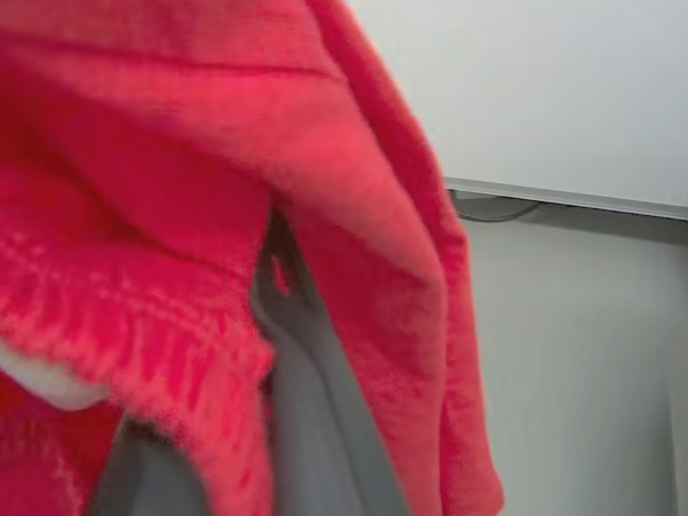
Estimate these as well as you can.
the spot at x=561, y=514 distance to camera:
0.561 m
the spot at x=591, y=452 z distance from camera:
0.599 m
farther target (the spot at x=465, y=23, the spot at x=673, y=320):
the spot at x=673, y=320
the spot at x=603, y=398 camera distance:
0.638 m
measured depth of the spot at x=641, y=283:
0.741 m
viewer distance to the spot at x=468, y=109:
0.670 m
